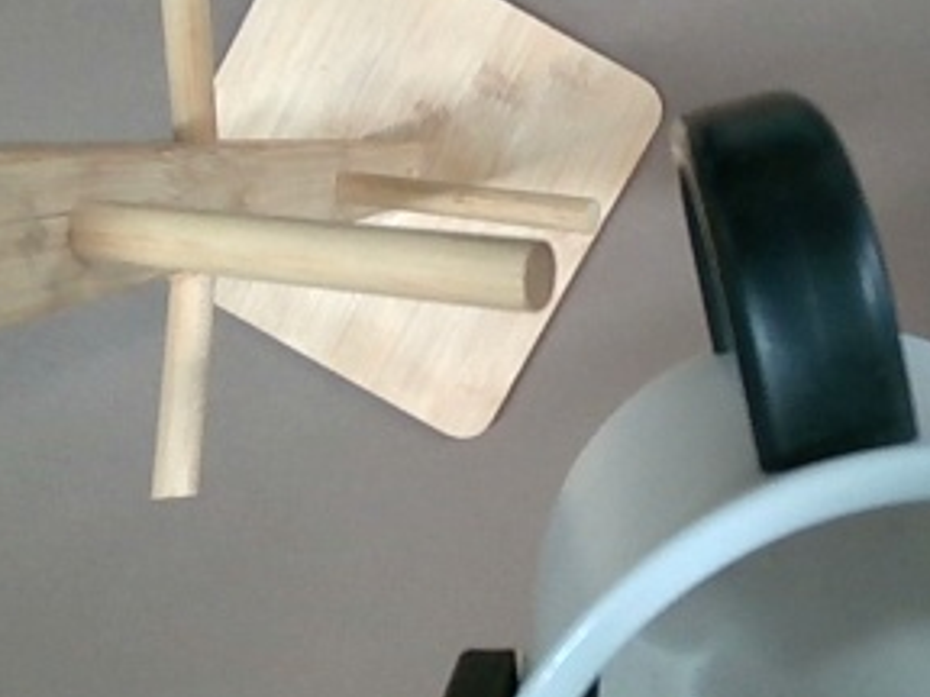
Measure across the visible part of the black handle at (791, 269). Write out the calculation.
Actual size: about 3.8 cm
Edge pixels: (749, 97), (837, 457)
Size in pixels = sqrt((837 - 749)^2 + (457 - 97)^2) = 371 px
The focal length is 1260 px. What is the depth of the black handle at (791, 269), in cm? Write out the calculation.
Distance from the camera = focal length * actual size / size in pixels = 1260 * 3.8 / 371 = 12.9 cm
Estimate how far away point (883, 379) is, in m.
0.118
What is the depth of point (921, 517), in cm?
18.2
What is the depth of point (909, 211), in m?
0.495
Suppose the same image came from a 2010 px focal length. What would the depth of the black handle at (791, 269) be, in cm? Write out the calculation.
Distance from the camera = focal length * actual size / size in pixels = 2010 * 3.8 / 371 = 20.6 cm
